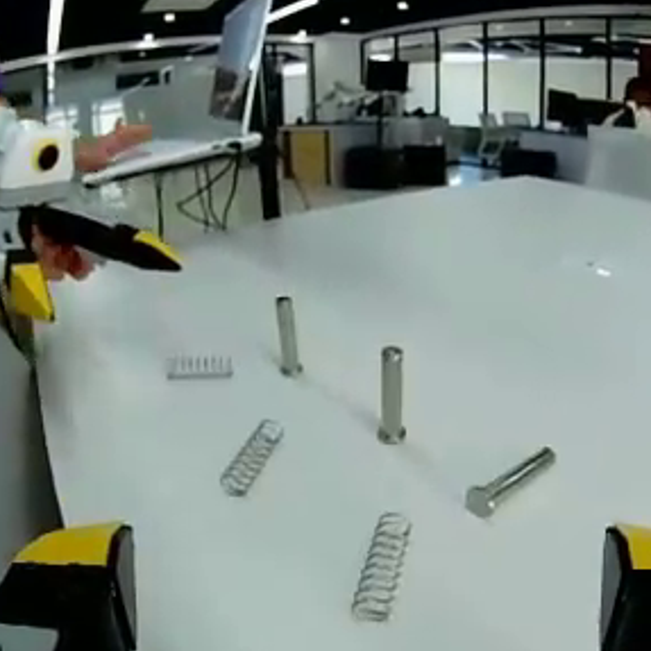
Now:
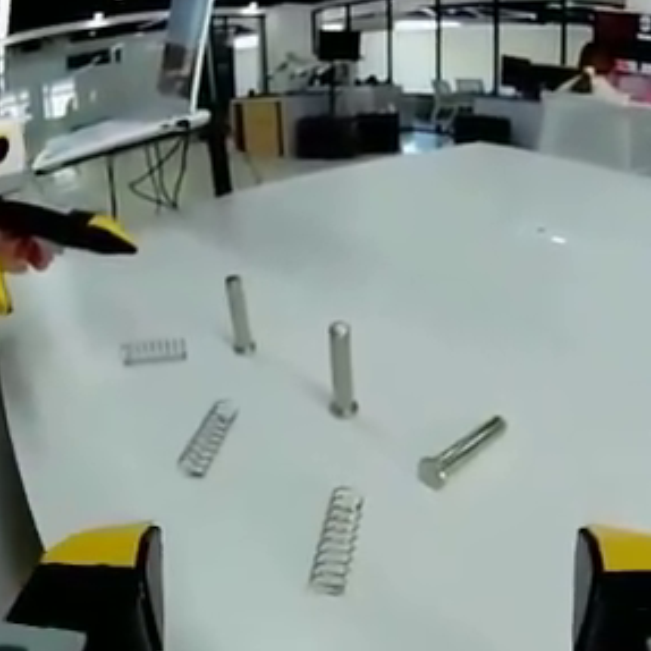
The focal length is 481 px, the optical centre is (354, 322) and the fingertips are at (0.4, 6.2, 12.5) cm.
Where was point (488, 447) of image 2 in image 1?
[537, 478]
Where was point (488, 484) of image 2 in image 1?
[534, 514]
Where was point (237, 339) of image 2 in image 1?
[284, 360]
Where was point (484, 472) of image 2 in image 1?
[531, 503]
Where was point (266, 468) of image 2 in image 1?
[311, 490]
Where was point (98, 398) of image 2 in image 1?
[140, 411]
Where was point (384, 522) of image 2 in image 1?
[431, 550]
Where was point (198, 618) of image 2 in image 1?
[236, 643]
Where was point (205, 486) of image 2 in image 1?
[246, 505]
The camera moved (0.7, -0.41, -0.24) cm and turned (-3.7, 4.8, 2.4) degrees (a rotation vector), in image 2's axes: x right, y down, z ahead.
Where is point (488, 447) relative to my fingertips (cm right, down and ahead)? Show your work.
Match in image 1: (537, 478)
Lens distortion: too large to triangulate
Estimated depth ≈ 24.9 cm
Right of the camera ≈ 7.3 cm
Down from the camera ≈ 6.9 cm
Offset = (right, down, depth) - fingertips = (7.3, 6.9, 24.9) - (0.4, 6.2, 12.5) = (6.9, 0.7, 12.4) cm
Between the fingers? no
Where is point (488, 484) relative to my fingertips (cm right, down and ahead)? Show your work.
Match in image 1: (534, 514)
Lens distortion: too large to triangulate
Estimated depth ≈ 22.5 cm
Right of the camera ≈ 6.7 cm
Down from the camera ≈ 8.2 cm
Offset = (right, down, depth) - fingertips = (6.7, 8.2, 22.5) - (0.4, 6.2, 12.5) = (6.3, 2.0, 10.0) cm
Between the fingers? no
